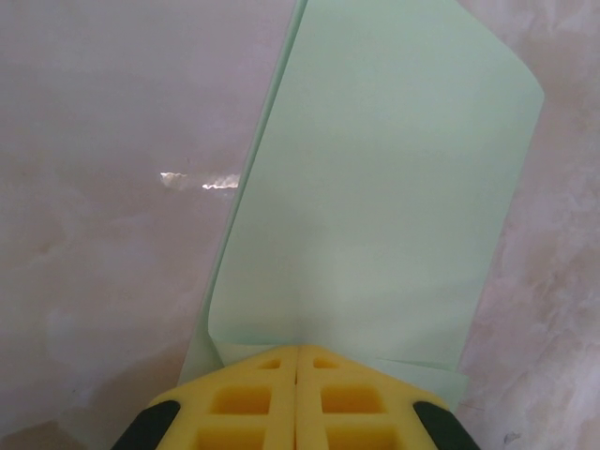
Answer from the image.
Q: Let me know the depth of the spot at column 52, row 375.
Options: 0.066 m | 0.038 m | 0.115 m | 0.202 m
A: 0.066 m
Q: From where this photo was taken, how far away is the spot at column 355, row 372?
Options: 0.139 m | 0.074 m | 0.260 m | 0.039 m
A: 0.074 m
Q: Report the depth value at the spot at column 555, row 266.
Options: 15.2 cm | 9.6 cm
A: 15.2 cm
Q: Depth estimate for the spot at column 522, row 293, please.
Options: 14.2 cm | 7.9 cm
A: 14.2 cm
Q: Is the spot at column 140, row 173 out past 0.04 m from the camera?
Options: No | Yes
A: Yes
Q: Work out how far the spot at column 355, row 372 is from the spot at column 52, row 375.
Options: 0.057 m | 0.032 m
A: 0.057 m
